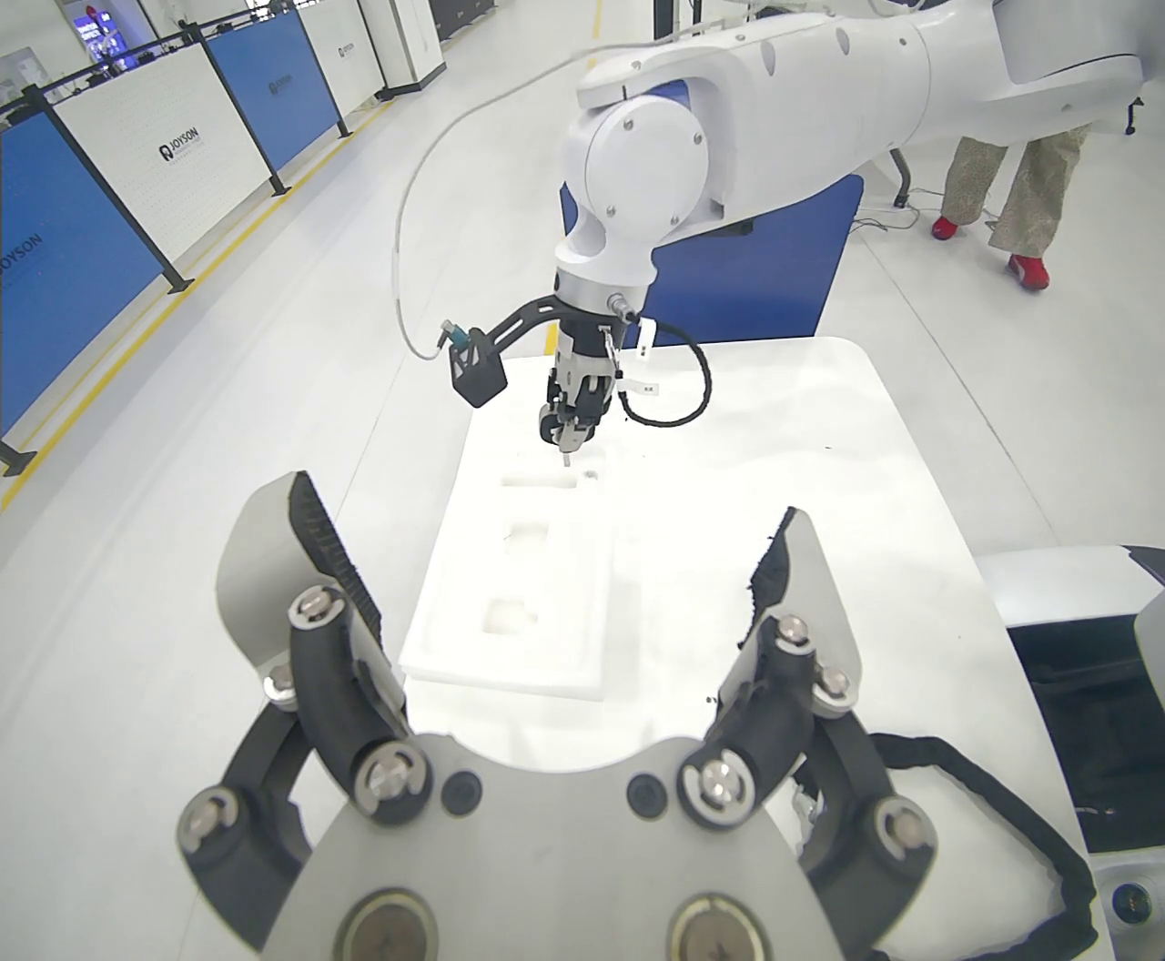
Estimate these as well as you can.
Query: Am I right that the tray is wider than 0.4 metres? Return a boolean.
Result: False
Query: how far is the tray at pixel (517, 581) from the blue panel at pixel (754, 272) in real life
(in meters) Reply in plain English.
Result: Best guess: 0.570 metres.
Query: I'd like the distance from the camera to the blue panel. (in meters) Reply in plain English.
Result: Its depth is about 0.642 metres.
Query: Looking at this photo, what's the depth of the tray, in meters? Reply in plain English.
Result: About 0.465 metres.
